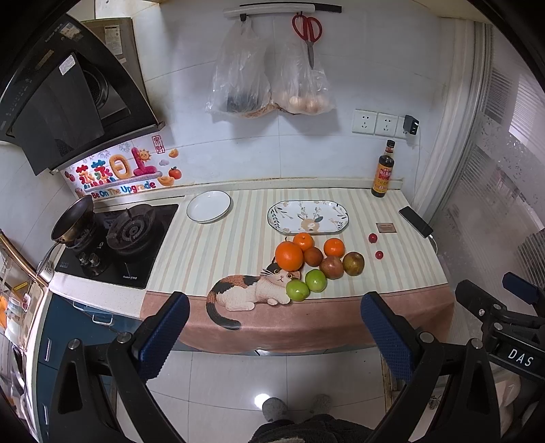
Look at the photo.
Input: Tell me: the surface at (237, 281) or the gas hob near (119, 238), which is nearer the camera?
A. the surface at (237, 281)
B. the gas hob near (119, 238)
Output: A.
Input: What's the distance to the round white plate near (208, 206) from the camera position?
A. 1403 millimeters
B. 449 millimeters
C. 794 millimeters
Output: C.
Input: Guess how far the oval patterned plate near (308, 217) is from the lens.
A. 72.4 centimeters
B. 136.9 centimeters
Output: A.
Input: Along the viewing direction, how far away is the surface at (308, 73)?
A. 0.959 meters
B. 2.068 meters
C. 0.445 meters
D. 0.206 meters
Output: C.
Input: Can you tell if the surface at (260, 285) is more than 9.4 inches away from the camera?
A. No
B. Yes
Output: B.
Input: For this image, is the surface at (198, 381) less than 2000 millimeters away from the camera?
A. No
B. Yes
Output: B.
